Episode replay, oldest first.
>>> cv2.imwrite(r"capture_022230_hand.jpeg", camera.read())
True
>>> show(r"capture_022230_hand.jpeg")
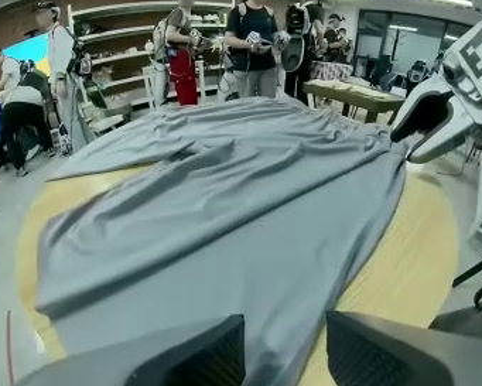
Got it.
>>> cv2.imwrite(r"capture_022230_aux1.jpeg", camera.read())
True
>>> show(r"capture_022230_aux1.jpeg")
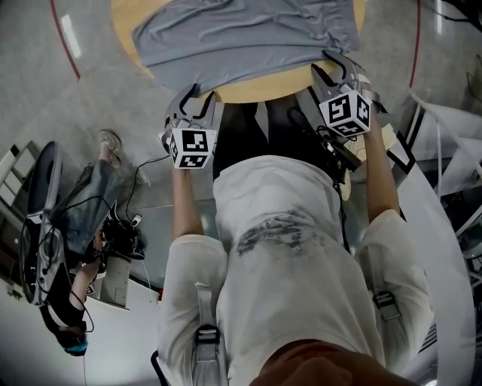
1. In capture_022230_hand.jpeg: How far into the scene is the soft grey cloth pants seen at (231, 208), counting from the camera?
7.8 inches
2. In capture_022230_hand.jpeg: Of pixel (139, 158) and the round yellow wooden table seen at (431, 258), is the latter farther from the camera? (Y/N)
N
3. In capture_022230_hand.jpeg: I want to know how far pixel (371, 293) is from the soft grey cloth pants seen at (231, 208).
5.4 inches
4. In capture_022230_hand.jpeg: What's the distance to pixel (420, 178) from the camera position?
9.3 inches
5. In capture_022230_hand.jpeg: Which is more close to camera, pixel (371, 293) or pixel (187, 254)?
pixel (371, 293)
